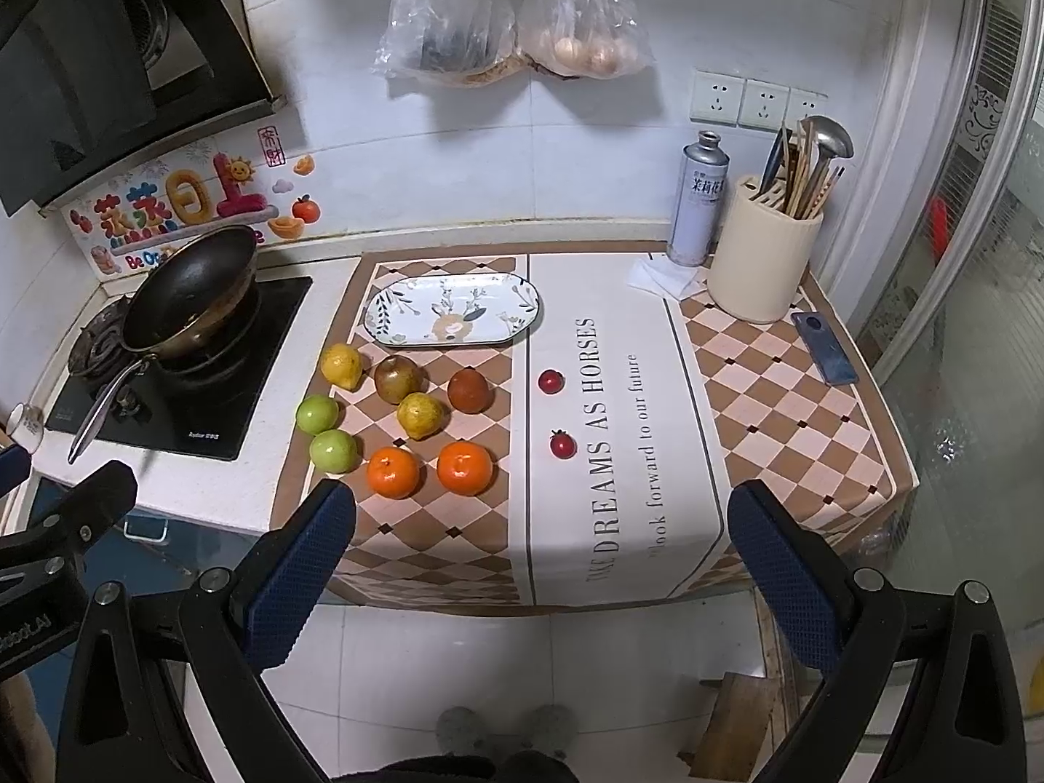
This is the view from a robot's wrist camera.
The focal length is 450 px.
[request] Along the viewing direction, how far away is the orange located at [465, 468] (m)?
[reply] 0.484 meters
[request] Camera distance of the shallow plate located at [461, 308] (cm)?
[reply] 70.5 centimeters
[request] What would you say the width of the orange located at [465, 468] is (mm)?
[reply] 65 millimeters
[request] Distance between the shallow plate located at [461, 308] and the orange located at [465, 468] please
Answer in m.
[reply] 0.301 meters
